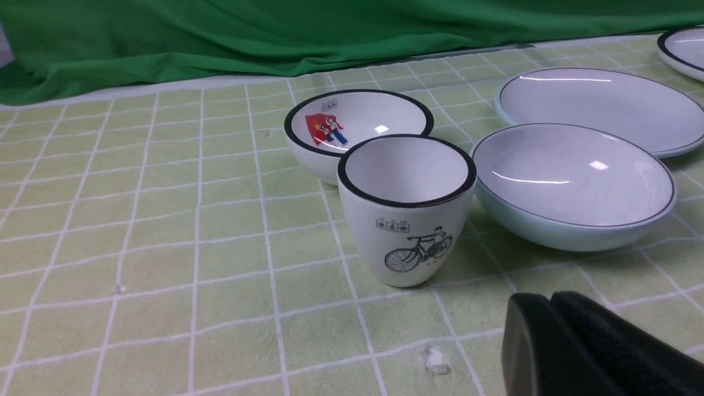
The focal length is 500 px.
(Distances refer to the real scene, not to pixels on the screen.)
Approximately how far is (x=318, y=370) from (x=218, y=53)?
451mm

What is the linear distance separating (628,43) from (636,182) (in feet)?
1.19

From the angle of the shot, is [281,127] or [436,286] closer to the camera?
[436,286]

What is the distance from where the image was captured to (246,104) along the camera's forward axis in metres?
0.53

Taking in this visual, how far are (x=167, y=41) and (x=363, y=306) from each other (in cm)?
44.2

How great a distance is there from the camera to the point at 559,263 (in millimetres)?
317

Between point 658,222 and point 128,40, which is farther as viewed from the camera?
point 128,40

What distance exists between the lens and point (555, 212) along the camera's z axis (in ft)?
1.17

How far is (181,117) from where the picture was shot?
1.683 feet

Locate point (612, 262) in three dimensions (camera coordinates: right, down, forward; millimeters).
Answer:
(164, 37, 315)

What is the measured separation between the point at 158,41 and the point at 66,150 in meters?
0.18

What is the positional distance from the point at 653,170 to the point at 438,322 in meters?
0.18

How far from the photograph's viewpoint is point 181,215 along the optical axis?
37.8 centimetres

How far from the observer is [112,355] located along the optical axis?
27.6cm

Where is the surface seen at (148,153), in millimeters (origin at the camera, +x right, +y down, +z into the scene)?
(-187, -46, 454)

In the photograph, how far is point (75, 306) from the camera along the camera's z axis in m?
0.31

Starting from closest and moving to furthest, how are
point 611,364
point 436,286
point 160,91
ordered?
point 611,364 < point 436,286 < point 160,91

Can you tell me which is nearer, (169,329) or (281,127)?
(169,329)

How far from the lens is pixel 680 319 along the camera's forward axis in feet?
0.91

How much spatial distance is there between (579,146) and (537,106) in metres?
0.10

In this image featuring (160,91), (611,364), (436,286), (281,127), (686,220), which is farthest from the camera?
(160,91)

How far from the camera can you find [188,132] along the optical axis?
485 millimetres

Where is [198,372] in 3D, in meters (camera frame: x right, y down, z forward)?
(-0.082, 0.089, 0.265)
